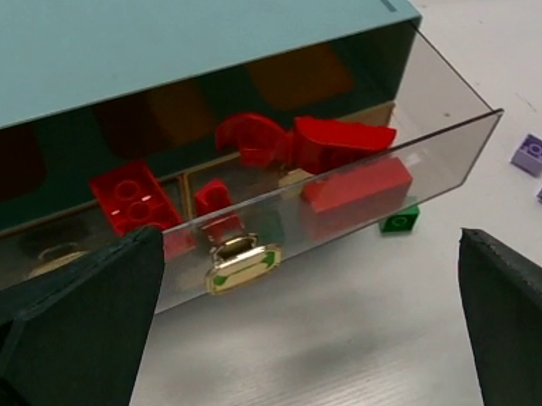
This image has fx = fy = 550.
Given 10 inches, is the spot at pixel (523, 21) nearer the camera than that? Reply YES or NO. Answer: NO
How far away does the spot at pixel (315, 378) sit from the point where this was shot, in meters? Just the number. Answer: 0.439
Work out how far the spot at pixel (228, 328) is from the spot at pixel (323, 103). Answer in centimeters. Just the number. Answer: 20.0
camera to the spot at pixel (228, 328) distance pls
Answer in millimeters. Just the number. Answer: 460
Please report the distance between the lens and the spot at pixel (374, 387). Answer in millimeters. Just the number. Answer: 435
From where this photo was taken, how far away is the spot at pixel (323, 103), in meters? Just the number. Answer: 0.389
